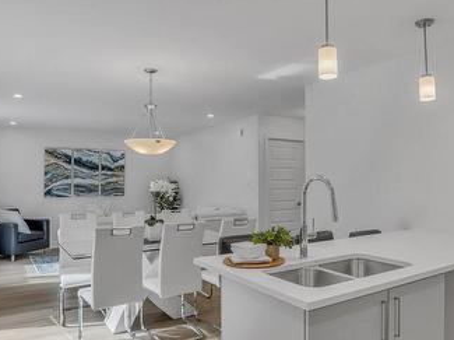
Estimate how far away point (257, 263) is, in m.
1.864
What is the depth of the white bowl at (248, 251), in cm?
189.6
